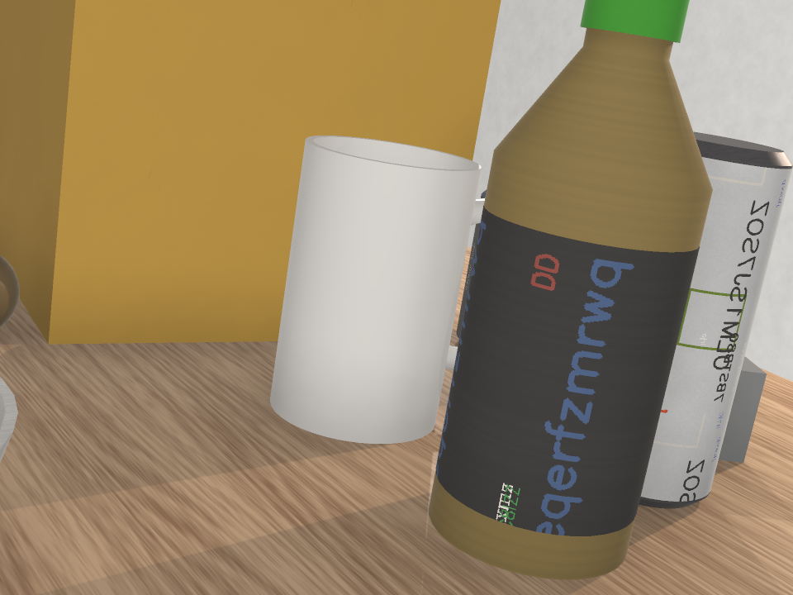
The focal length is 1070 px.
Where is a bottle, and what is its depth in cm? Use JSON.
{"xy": [575, 307], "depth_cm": 30.8}
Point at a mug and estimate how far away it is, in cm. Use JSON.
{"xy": [372, 287], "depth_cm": 39.3}
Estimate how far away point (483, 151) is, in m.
5.037
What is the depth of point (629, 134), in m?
0.302
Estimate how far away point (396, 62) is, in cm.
49.9
